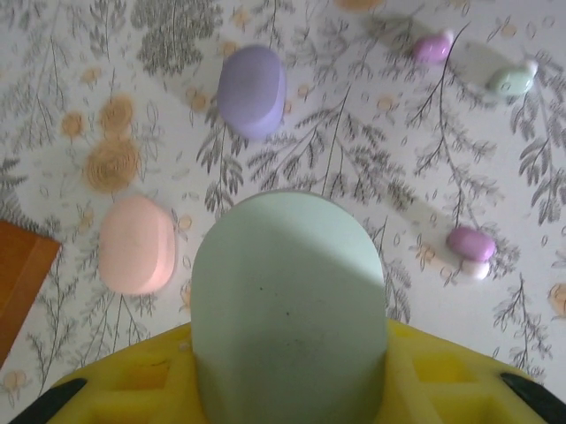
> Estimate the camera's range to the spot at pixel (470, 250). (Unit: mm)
173 millimeters
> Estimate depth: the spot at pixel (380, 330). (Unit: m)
0.069 meters
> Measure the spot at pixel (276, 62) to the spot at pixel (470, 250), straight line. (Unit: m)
0.156 meters
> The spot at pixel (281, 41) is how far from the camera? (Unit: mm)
248 millimeters
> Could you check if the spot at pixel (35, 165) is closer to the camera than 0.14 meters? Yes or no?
No
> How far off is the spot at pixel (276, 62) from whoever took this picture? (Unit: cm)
21.4 centimeters
